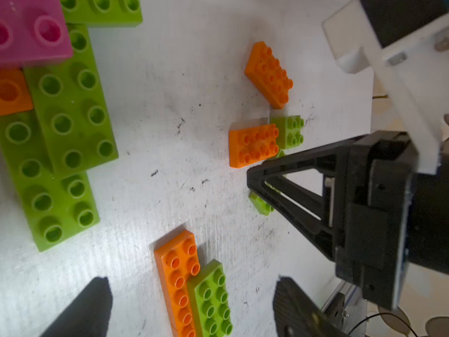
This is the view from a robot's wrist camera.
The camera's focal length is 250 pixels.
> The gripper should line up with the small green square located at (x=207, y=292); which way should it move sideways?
right
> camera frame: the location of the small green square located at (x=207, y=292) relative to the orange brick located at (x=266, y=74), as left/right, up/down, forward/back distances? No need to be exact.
6 cm left, then 17 cm down, then 4 cm back
